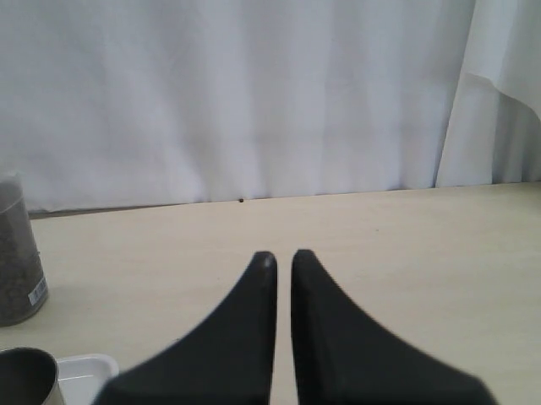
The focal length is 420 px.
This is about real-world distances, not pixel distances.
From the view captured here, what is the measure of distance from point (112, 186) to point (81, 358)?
0.357m

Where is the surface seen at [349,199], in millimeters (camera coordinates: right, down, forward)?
(147, 22, 762)

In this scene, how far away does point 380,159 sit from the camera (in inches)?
29.15

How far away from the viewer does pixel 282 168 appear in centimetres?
72.7

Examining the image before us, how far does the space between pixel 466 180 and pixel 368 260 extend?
12.91 inches

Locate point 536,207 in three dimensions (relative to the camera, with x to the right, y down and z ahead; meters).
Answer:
(0.462, 0.034, 0.728)

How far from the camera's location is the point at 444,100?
2.283ft

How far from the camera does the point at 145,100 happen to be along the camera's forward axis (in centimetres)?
64.3

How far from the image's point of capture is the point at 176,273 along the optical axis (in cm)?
56.2

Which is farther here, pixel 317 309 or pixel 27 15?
pixel 27 15

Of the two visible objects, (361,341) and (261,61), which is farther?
(261,61)

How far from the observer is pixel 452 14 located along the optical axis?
62.7 cm

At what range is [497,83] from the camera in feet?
2.224

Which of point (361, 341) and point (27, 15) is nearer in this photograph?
point (361, 341)

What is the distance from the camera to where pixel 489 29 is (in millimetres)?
635

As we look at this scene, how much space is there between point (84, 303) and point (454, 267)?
478mm

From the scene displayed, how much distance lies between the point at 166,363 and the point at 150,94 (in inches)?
24.59

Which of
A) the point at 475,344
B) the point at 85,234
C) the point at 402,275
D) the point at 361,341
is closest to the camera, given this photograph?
the point at 361,341

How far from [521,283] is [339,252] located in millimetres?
232

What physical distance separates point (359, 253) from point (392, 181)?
0.220 meters

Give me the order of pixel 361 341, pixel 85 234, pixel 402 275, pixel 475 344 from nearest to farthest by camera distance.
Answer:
1. pixel 361 341
2. pixel 475 344
3. pixel 402 275
4. pixel 85 234

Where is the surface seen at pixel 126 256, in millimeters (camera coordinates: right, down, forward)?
(-205, 98, 601)

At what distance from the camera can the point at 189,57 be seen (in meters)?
0.617
